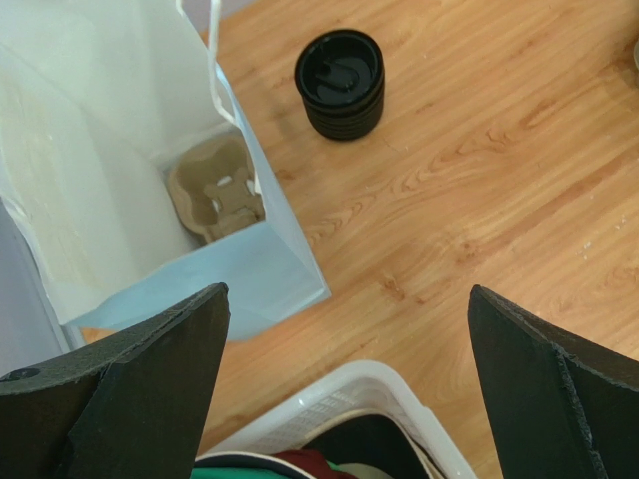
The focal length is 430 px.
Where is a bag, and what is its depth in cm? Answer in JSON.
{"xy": [102, 97], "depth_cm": 37.0}
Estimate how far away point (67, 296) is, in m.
0.23
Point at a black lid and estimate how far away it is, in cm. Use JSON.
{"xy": [339, 75], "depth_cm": 44.0}
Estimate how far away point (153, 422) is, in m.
0.09
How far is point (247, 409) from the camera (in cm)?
45.1
